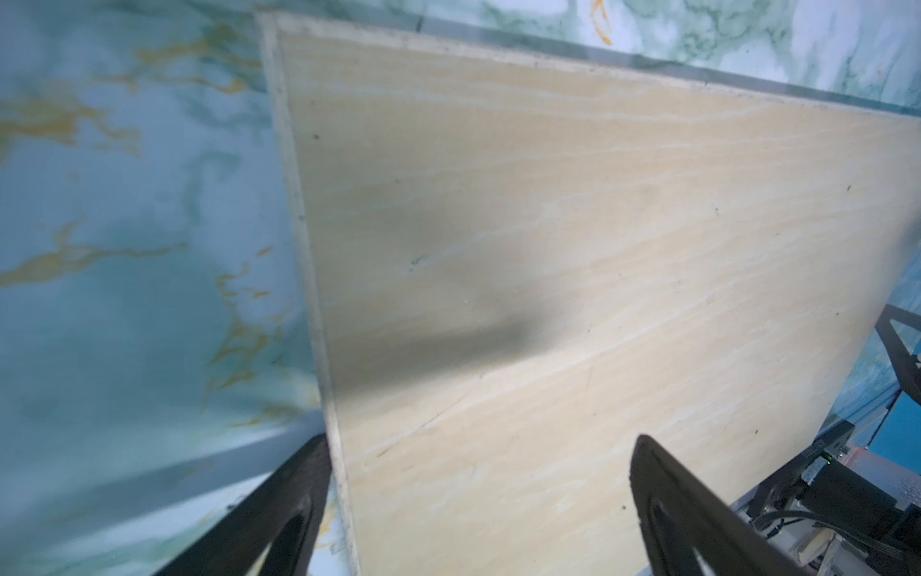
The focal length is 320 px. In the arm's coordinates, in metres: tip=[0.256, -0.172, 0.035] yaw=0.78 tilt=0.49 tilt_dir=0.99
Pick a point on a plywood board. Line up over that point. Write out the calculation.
Plywood board: at (602, 255)
Where the gripper would land: (453, 413)
Gap right in the picture: about 0.056 m
Gap up in the picture: about 0.046 m
Picture right, in the arm's axes = (cos(yaw), sin(yaw)) = (cos(0.78), sin(0.78)) = (0.711, 0.703)
Picture up, in the arm's axes = (-sin(yaw), cos(yaw)) = (-0.703, 0.711)
Move = gap right * picture right + gap up * picture up = 0.056 * (0.711, 0.703) + 0.046 * (-0.703, 0.711) = (0.007, 0.072) m
New position = tip + move = (0.256, -0.172) + (0.007, 0.072) = (0.263, -0.100) m
Distance to move = sqrt(0.007^2 + 0.072^2) = 0.072 m
Lined up already (within 0.02 m)? 0.072 >= 0.02, so no
